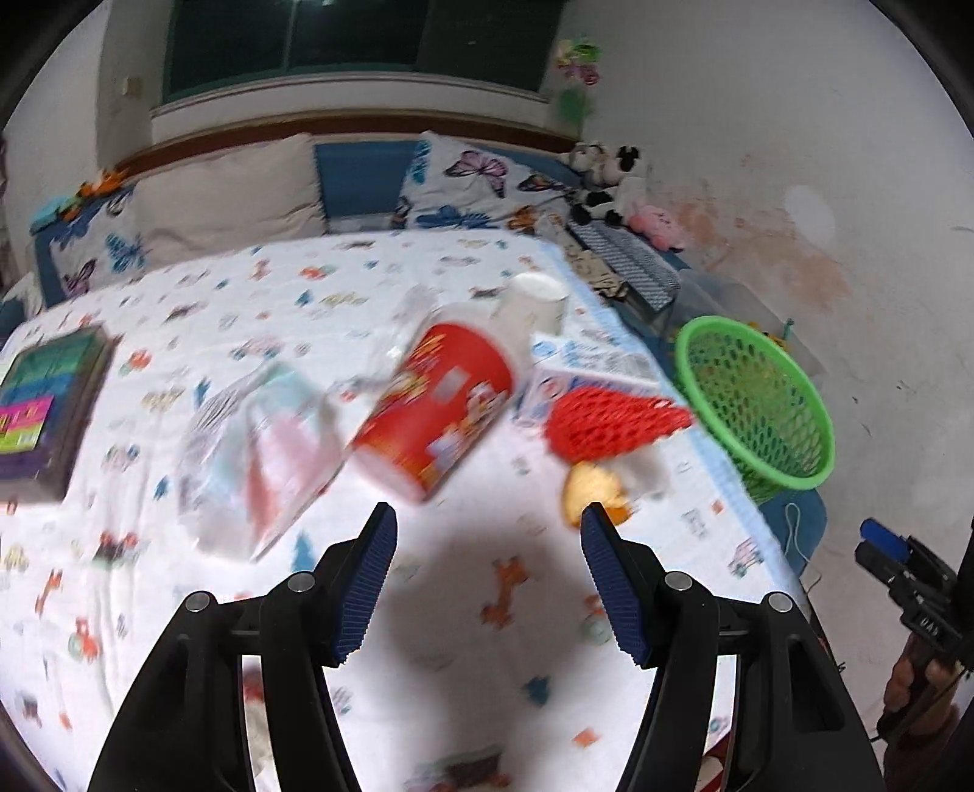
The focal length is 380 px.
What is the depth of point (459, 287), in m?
0.431
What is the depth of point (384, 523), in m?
0.102
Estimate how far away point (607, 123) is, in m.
1.212
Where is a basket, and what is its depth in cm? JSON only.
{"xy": [742, 383], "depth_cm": 49.1}
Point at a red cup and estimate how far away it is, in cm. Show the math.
Pixel: (458, 378)
Edges: (395, 374), (482, 431)
Size in pixels = √((482 − 395)² + (431 − 374)²) = 104 px
True size ≈ 6.6 cm
Distance = focal length × true size ÷ size in pixels = 380 × 6.6 ÷ 104 = 24.1 cm
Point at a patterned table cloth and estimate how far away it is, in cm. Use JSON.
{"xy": [451, 699], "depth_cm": 16.2}
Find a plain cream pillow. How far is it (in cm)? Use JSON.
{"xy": [259, 194], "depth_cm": 76.9}
